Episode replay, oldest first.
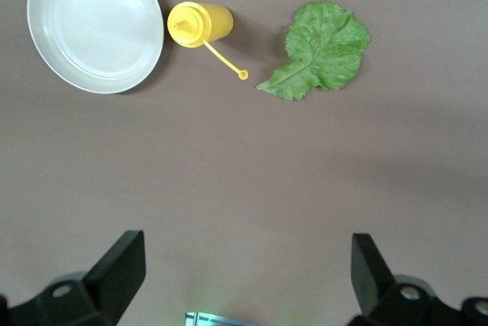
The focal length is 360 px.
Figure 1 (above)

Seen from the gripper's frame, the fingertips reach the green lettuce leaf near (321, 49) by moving 0.079 meters to the right, 0.109 meters up and 0.347 meters forward.
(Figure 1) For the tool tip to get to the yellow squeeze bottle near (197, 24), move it 0.066 meters to the left, 0.126 meters up and 0.217 meters forward.
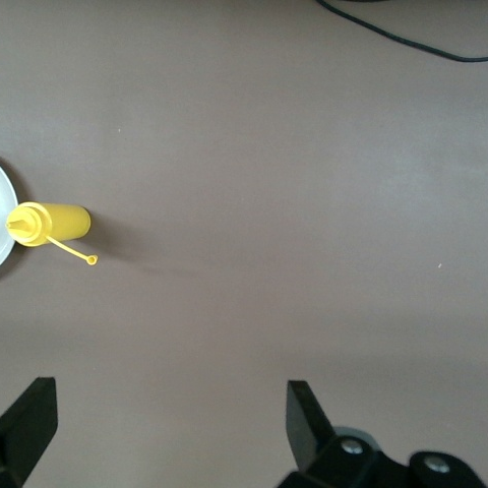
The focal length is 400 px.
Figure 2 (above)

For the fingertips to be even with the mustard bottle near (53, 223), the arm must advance 0.276 meters.
